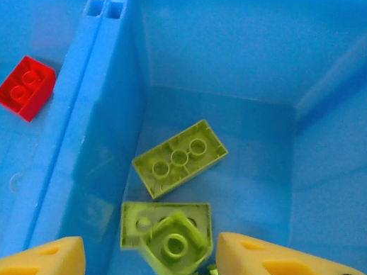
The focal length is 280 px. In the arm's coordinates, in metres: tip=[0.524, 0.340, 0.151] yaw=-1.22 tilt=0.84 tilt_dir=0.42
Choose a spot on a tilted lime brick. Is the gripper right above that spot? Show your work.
Tilted lime brick: at (174, 244)
Spot straight below the gripper: (161, 251)
Gap right in the image ~ 0.009 m
Gap up in the image ~ 0.004 m
Image right, in the arm's axes = (cos(yaw), sin(yaw)) = (cos(-1.22), sin(-1.22)) = (0.344, -0.939)
Image up, in the arm's axes = (-sin(yaw), cos(yaw)) = (0.939, 0.344)
Move = gap right * image right + gap up * image up = 0.009 * (0.344, -0.939) + 0.004 * (0.939, 0.344) = (0.007, -0.007) m
Target = tip + move = (0.524, 0.340) + (0.007, -0.007) = (0.531, 0.333) m
Length of the move = sqrt(0.007**2 + (-0.007)**2) = 0.010 m
Lined up (within 0.02 m)? 0.010 < 0.02, so yes
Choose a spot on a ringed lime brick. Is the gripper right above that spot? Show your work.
Ringed lime brick: at (181, 158)
Spot straight below the gripper: (161, 251)
Gap right in the image ~ 0.018 m
Gap up in the image ~ 0.066 m
Image right, in the arm's axes = (cos(yaw), sin(yaw)) = (cos(-1.22), sin(-1.22)) = (0.344, -0.939)
Image up, in the arm's axes = (-sin(yaw), cos(yaw)) = (0.939, 0.344)
Move = gap right * image right + gap up * image up = 0.018 * (0.344, -0.939) + 0.066 * (0.939, 0.344) = (0.068, 0.006) m
Target = tip + move = (0.524, 0.340) + (0.068, 0.006) = (0.592, 0.346) m
Length of the move = sqrt(0.068**2 + 0.006**2) = 0.068 m
Lined up (within 0.02 m)? 0.068 >= 0.02, so no
